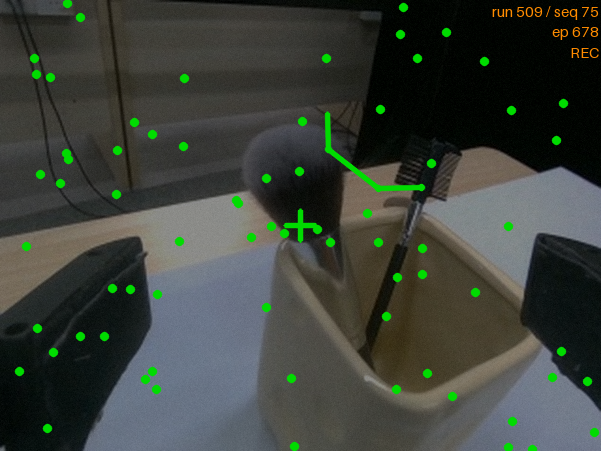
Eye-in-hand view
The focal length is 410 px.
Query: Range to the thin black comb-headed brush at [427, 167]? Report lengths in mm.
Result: about 176 millimeters
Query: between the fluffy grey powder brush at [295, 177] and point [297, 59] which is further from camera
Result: point [297, 59]
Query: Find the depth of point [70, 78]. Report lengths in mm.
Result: about 1129 millimeters
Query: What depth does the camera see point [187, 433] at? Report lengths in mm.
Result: about 198 millimeters
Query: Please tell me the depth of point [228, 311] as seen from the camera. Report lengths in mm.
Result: about 260 millimeters
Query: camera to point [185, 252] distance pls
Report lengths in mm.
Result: about 325 millimeters
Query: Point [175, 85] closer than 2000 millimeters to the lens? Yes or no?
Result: yes
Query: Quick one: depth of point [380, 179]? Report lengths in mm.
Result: about 467 millimeters
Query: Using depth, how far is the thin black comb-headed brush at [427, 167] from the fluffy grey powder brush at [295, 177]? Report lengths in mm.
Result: about 76 millimeters
